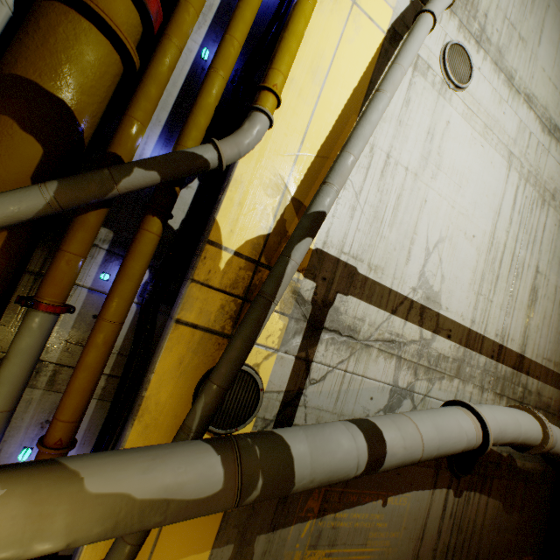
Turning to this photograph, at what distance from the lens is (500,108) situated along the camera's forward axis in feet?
18.3

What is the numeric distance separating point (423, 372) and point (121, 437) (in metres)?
4.45

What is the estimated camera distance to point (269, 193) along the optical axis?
3473mm

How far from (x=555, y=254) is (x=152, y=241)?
28.0 feet

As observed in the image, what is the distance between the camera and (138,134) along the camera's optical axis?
2.93m

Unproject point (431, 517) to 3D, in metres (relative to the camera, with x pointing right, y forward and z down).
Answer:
(2.59, 4.77, 4.05)

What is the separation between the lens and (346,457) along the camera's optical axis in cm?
249

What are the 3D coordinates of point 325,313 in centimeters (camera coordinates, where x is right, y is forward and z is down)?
(63, 384, 46)

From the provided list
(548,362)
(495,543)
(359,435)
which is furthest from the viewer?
(548,362)

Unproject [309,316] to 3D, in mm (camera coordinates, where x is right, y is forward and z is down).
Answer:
(390, 3727, 483)

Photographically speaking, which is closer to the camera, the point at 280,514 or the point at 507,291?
the point at 280,514

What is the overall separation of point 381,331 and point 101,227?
156 inches

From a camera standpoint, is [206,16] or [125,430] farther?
[206,16]

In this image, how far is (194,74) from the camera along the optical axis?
3523 mm

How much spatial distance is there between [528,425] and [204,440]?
14.3ft

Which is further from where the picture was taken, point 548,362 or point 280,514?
point 548,362

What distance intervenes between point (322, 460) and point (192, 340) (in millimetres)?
1736

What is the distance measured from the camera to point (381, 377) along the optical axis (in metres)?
4.27

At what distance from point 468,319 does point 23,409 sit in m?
6.54

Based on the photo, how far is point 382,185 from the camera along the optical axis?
4262mm

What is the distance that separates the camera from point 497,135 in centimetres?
552

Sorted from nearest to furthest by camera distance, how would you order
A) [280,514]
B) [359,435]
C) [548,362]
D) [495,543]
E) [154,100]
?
[359,435]
[154,100]
[280,514]
[495,543]
[548,362]

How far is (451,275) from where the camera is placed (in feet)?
16.3
